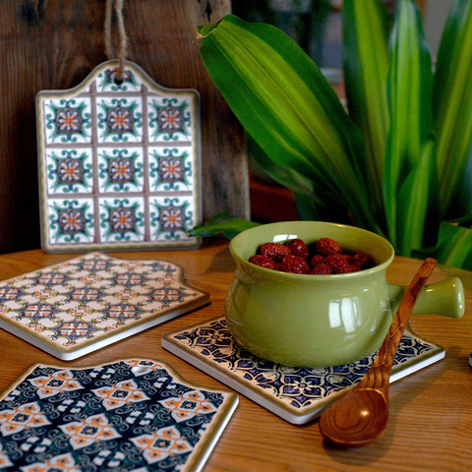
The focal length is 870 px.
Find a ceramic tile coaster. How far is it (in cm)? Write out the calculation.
Position in the image: (284, 381)
Opposite edges: (162, 345), (442, 357)
Size in pixels = sqrt((442 - 162)^2 + (357 - 345)^2) = 280 px
True size ≈ 20.3 cm
Depth = focal length * true size / size in pixels = 870 * 20.3 / 280 = 63.1 cm
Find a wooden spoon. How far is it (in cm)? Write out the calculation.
Position in the image: (373, 387)
Opposite edges: (343, 446), (432, 260)
Size in pixels = sqrt((432 - 343)^2 + (446 - 260)^2) = 206 px
True size ≈ 13.7 cm
Depth = focal length * true size / size in pixels = 870 * 13.7 / 206 = 57.9 cm
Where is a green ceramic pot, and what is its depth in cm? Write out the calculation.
Position in the image: (320, 300)
Opposite edges: (227, 300), (463, 300)
Size in pixels = 463 - 227 = 236 px
True size ≈ 16.8 cm
Depth = focal length * true size / size in pixels = 870 * 16.8 / 236 = 61.9 cm
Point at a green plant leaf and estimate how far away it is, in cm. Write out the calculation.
Position in the image: (289, 109)
Opposite edges: (218, 23), (376, 227)
Size in pixels = sqrt((376 - 218)^2 + (227 - 23)^2) = 258 px
True size ≈ 25.8 cm
Depth = focal length * true size / size in pixels = 870 * 25.8 / 258 = 87.0 cm
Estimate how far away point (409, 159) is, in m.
0.90
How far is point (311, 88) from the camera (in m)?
0.88
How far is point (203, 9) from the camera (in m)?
0.92
